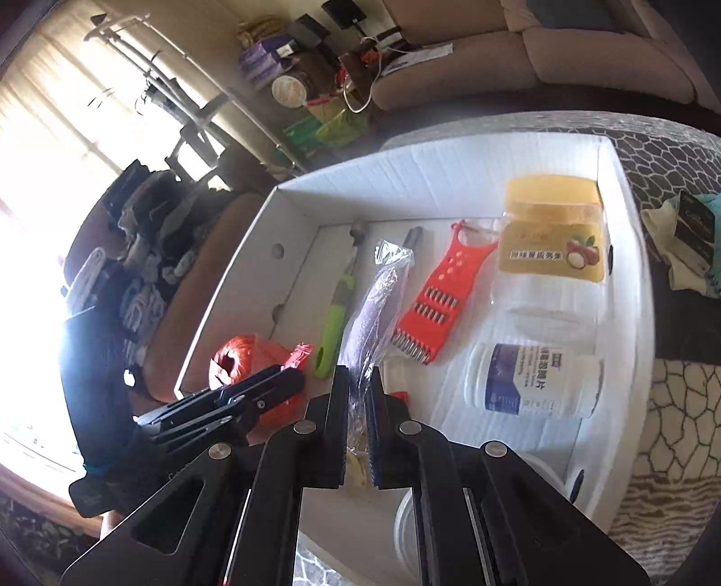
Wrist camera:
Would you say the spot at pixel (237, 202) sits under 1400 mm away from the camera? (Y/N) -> Y
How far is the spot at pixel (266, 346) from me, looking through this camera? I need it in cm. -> around 27.5 cm
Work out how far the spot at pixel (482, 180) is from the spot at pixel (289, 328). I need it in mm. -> around 292 mm
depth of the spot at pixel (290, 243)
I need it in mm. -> around 390 mm
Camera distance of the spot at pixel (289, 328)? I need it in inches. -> around 14.3 in
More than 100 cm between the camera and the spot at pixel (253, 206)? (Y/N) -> N
